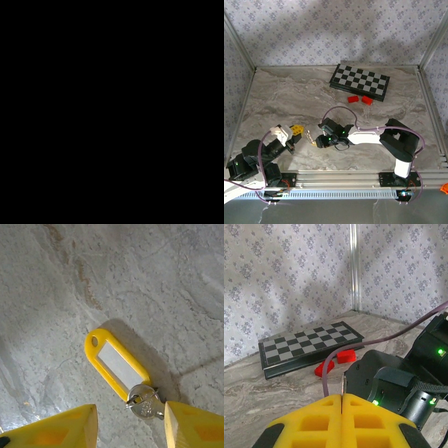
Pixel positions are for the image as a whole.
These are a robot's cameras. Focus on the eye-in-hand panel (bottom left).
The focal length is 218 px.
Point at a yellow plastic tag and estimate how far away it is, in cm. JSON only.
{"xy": [117, 364], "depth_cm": 12.0}
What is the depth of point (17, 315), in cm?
16.2
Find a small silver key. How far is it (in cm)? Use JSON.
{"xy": [145, 403], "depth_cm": 11.0}
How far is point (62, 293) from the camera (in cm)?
13.9
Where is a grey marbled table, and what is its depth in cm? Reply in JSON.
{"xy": [201, 281], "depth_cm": 9.8}
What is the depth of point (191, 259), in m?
0.099
